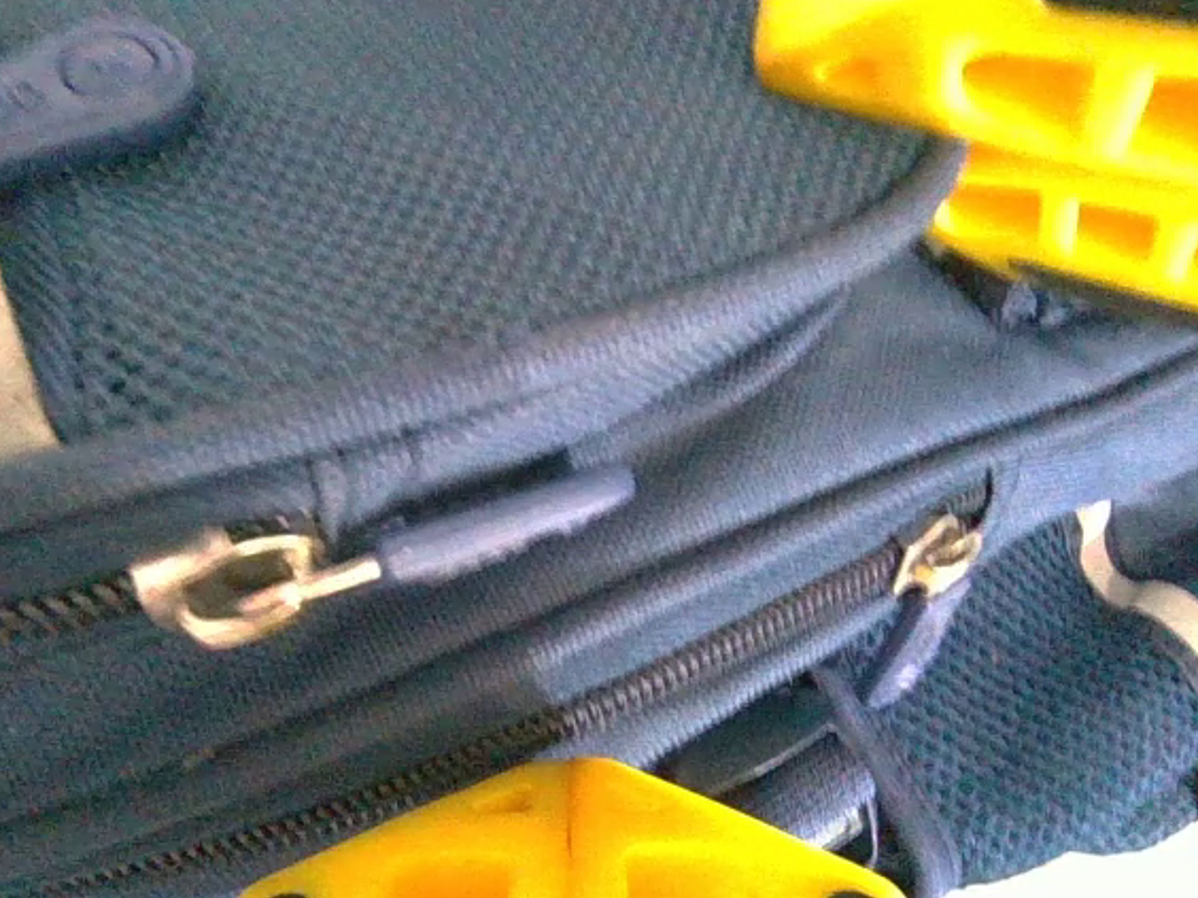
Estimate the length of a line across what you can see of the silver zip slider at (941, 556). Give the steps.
Actual size ≈ 1.3 cm
Opposite edges: (898, 596), (972, 528)
Size in the image = √((972 - 898)² + (596 - 528)²) = 100 px
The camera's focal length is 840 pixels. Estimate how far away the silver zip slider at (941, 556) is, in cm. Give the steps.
Depth = focal length · actual size / size in the image = 840 · 1.3 / 100 = 10.9 cm
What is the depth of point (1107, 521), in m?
0.170
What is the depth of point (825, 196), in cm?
8.1
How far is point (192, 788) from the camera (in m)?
0.078
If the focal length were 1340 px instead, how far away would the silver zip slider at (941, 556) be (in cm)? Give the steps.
Depth = focal length · actual size / size in the image = 1340 · 1.3 / 100 = 17.4 cm
